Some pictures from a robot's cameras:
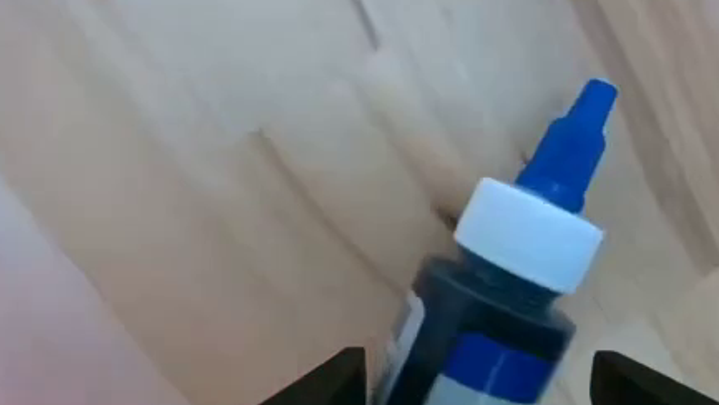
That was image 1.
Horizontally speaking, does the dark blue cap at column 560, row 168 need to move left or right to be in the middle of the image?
Left

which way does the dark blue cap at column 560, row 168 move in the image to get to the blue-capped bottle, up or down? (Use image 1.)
Down

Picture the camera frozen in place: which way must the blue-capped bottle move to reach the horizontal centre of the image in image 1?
Left

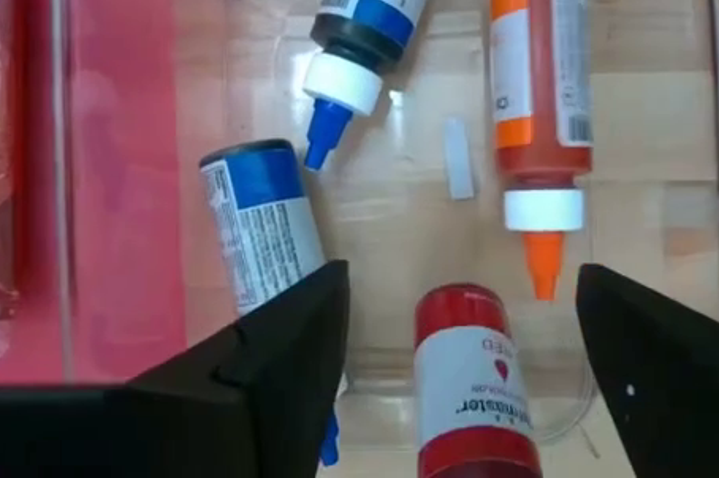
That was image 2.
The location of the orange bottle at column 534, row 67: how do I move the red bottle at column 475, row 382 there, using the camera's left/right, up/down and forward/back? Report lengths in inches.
0.9 inches right, 3.8 inches up and 1.0 inches forward

